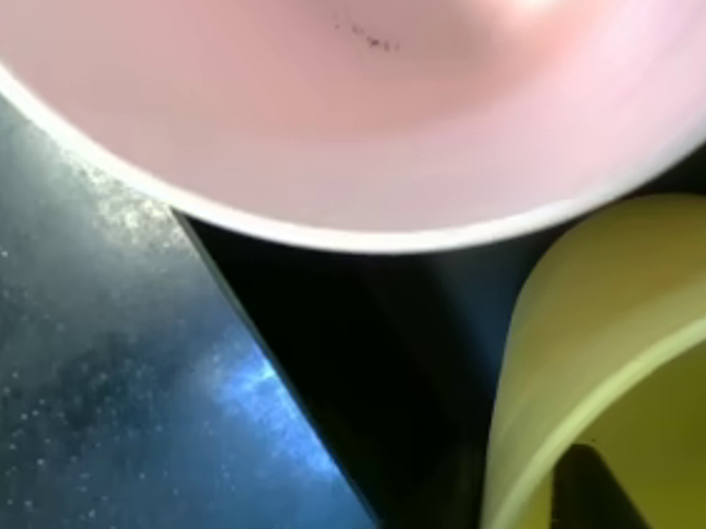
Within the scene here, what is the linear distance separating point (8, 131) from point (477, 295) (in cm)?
8.9

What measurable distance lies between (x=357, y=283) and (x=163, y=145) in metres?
0.084

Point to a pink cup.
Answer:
(370, 26)

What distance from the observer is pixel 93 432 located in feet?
0.535

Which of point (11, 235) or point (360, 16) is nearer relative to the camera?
point (360, 16)

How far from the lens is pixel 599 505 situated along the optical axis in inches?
3.05

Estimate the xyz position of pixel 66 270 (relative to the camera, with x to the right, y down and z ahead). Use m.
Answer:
(-0.052, 0.001, 0.157)

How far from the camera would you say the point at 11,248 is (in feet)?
0.515

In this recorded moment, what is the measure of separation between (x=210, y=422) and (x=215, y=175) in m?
0.101

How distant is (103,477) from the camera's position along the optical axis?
16.5cm

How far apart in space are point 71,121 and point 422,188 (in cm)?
2.9

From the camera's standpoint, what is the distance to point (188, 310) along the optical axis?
15.8 centimetres

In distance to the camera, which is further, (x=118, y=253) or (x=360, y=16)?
(x=118, y=253)

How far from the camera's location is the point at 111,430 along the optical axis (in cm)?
16.3

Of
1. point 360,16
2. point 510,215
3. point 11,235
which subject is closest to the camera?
point 510,215

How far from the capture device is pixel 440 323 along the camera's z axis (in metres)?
0.153

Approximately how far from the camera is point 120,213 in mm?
155

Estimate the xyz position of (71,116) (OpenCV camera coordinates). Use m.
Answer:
(-0.021, -0.011, 0.065)
